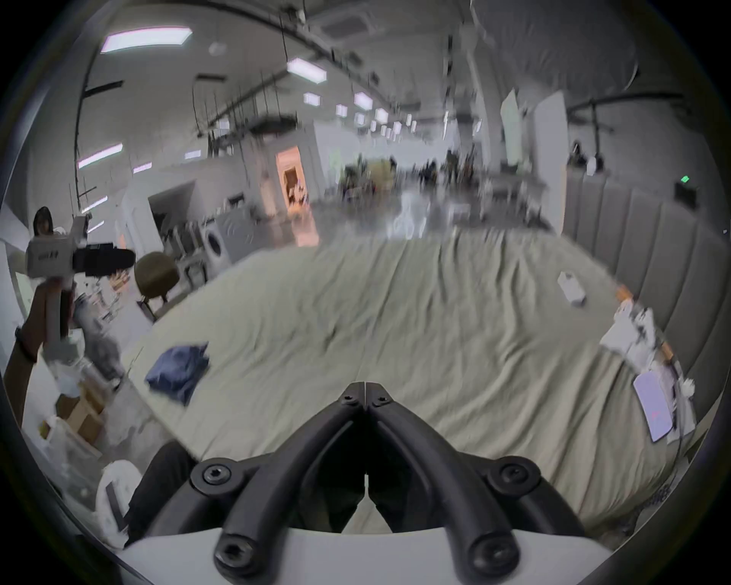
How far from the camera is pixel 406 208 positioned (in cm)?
447.1

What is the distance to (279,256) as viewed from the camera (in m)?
1.17

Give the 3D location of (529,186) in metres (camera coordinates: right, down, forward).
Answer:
(2.883, -1.875, 2.773)

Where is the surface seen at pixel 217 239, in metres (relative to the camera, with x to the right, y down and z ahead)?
(-1.919, -0.692, 2.328)

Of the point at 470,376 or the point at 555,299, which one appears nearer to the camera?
the point at 470,376

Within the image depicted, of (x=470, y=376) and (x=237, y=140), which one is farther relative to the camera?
(x=237, y=140)

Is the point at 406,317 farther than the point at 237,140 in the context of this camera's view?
No

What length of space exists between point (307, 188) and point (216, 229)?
5.46 m

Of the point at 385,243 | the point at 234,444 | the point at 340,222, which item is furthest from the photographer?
the point at 340,222

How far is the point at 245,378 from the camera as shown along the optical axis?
0.42 meters

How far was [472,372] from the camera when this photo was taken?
13.76 inches

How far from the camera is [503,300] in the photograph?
497 mm

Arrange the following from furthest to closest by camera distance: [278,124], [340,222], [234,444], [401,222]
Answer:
1. [278,124]
2. [340,222]
3. [401,222]
4. [234,444]

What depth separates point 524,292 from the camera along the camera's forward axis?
1.646 feet

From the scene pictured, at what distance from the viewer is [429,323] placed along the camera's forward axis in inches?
19.10

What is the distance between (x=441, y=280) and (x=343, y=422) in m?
0.62

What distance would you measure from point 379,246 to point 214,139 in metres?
8.20

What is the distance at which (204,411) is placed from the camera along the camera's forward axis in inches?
13.34

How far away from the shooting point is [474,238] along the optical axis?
896mm

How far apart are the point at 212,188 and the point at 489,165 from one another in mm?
8467

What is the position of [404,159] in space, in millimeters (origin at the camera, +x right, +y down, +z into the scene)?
(1320, -4548, 6406)

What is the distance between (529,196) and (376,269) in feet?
12.80

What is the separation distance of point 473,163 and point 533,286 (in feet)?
24.26
